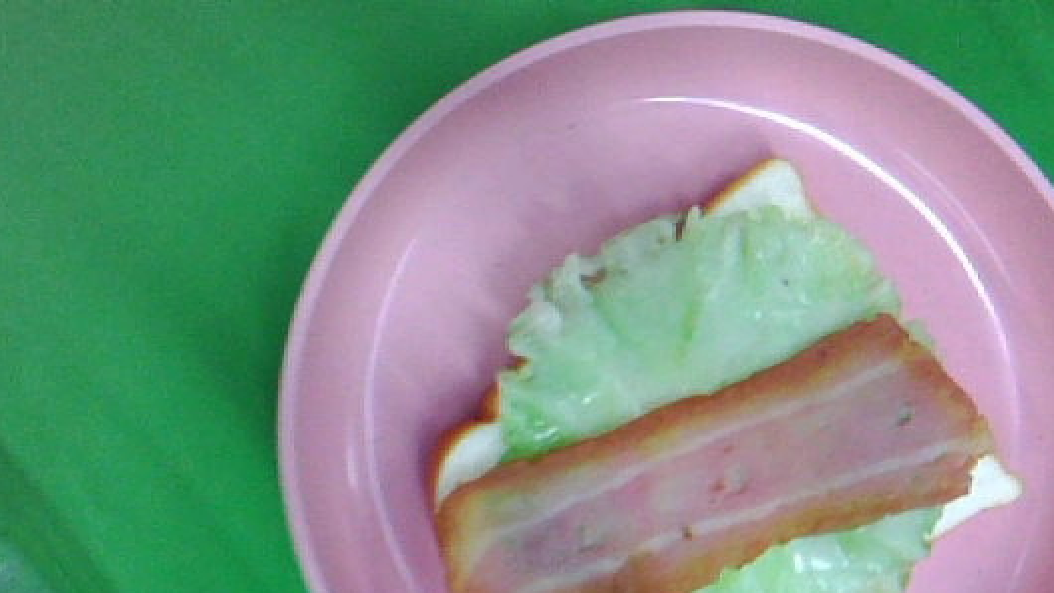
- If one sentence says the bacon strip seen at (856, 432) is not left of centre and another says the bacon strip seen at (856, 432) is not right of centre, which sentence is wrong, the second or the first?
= the second
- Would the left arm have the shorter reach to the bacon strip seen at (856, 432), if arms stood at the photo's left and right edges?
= no
